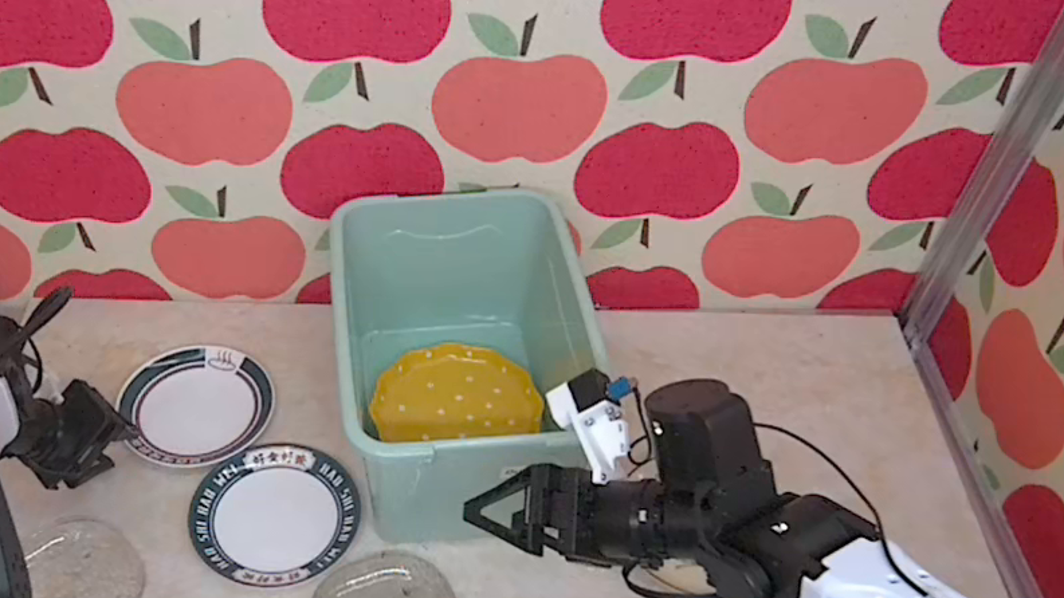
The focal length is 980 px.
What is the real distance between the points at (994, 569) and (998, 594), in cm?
3.2
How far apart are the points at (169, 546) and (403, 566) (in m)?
0.244
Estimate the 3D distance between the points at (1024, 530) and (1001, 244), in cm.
32.7
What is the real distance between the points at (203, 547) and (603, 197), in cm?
60.6
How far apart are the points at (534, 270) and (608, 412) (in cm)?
40.4
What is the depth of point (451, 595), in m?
0.969
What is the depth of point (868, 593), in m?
0.556
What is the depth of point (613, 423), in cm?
75.8
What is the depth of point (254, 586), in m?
0.981
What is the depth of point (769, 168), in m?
1.115
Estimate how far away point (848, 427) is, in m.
1.140
